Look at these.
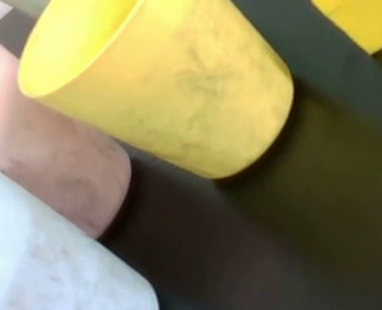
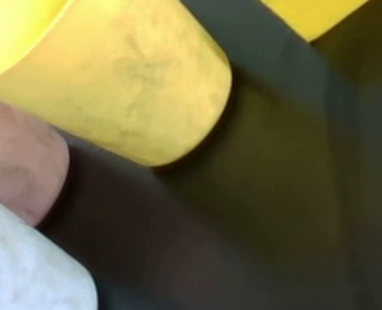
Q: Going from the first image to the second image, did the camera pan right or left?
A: Right
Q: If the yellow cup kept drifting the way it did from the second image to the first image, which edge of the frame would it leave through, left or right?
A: Right
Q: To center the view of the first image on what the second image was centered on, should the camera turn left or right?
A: Right
